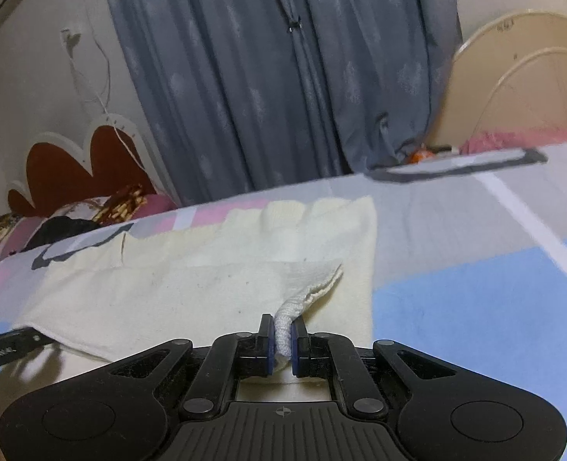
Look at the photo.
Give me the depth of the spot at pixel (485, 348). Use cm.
11.3 cm
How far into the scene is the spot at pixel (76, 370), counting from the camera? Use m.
0.150 m
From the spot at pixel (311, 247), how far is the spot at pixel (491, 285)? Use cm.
13.1 cm
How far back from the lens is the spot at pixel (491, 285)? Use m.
0.141 m
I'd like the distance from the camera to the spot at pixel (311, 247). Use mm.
214 mm
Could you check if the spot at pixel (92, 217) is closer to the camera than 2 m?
yes
